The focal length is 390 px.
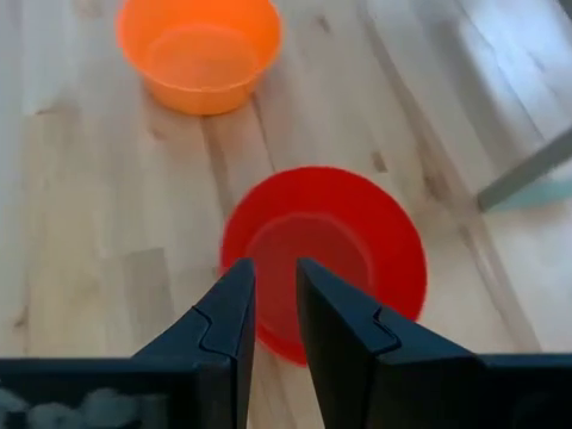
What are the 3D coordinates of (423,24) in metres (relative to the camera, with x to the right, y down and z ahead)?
(0.128, -0.178, 0.374)

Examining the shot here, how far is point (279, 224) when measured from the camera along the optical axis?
0.887 ft

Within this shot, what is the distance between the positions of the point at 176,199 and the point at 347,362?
0.723ft

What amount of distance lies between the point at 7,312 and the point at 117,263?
0.071 m

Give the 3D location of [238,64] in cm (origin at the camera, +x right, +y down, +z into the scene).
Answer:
(-3.9, -12.3, 31.5)

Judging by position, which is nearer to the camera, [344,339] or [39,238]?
[344,339]

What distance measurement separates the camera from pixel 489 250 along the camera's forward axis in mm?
297

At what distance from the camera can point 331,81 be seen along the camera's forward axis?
332 millimetres

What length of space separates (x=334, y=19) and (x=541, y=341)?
0.304 meters

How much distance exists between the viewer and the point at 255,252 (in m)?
0.261

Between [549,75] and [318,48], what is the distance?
0.214m

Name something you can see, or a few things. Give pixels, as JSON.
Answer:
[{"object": "red mini bowl", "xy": [327, 257]}]

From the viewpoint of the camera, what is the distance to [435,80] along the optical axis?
35.0 cm

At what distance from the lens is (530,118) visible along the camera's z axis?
0.352 m

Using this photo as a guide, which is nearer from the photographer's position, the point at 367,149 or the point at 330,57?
the point at 367,149

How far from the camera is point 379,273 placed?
262 millimetres

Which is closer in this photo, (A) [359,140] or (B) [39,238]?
(B) [39,238]

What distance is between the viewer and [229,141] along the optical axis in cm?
29.4
